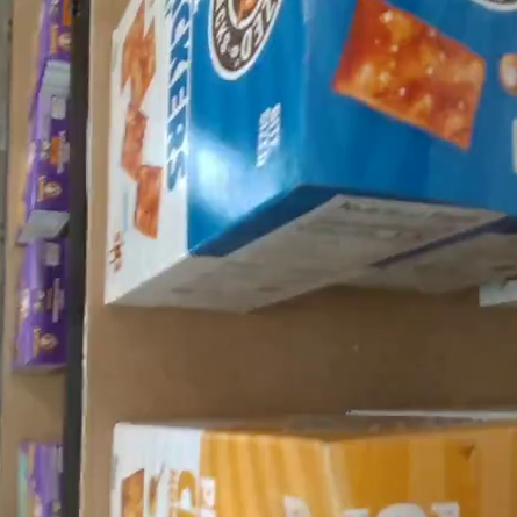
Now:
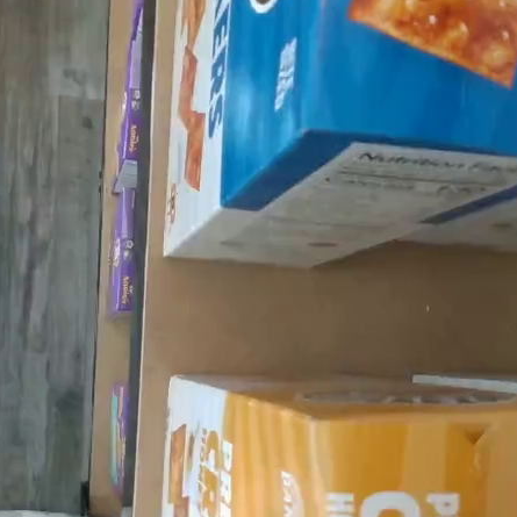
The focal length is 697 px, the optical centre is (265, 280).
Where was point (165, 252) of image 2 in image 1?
[107, 300]
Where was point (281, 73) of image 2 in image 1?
[263, 134]
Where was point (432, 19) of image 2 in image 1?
[402, 91]
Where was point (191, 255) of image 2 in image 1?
[135, 302]
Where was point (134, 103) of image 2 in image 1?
[43, 154]
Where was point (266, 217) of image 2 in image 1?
[227, 264]
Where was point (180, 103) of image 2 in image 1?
[124, 156]
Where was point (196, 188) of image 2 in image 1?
[152, 237]
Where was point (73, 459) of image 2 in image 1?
out of view
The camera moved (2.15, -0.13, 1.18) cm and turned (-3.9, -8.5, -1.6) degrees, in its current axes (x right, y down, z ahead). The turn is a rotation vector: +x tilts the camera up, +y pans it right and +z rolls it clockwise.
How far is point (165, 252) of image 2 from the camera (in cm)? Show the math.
Match in image 1: (107, 300)
Lens distortion: small
With the camera's turn undone = (107, 300) rotated by (3.9, 8.5, 1.6) degrees = (213, 250)
Disparity in x = 213 - 165 = 48 px
Pixels from centre = 213 - 265 = -52 px
Depth = (focal length · move right - pixels from centre · move ahead) / disparity = (697 · 2.15 - (-52) · 1.18) / 48 = (1498.55 - (-61.36)) / 48 = 1559.91 / 48 = 32.5 cm
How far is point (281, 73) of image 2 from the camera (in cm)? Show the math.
Match in image 1: (263, 134)
Lens distortion: small
With the camera's turn undone = (263, 134) rotated by (3.9, 8.5, 1.6) degrees = (373, 83)
Disparity in x = 373 - 281 = 92 px
Pixels from centre = 373 - 265 = 108 px
Depth = (focal length · move right - pixels from centre · move ahead) / disparity = (697 · 2.15 - 108 · 1.18) / 92 = (1498.55 - 127.44) / 92 = 1371.11 / 92 = 14.9 cm
